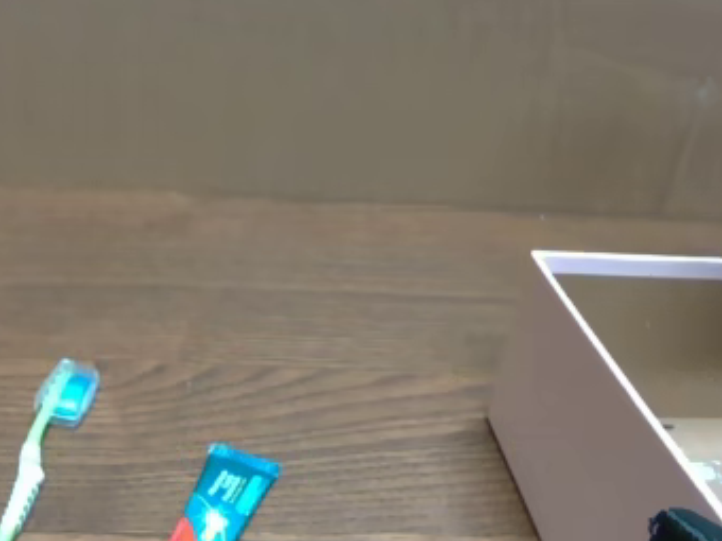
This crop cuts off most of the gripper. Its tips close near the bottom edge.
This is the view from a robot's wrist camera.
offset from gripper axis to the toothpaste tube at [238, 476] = left 1.3 in, down 5.6 in
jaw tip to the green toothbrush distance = 11.5 in
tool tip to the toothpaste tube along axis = 6.9 in
